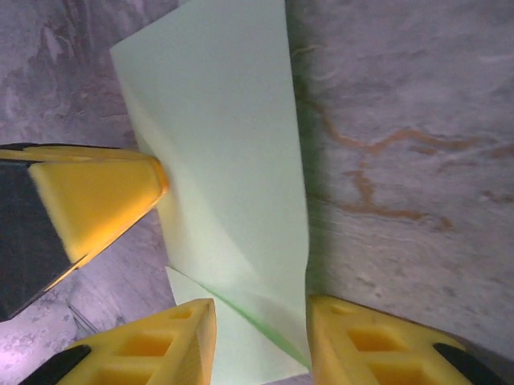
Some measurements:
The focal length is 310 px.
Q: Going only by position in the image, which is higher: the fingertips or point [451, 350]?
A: the fingertips
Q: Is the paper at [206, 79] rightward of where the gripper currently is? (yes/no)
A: no
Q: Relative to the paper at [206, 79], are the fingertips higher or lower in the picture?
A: lower
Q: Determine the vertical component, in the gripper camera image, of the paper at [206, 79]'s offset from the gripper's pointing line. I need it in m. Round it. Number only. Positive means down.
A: -0.06
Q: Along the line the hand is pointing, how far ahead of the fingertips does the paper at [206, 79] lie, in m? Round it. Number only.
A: 0.03
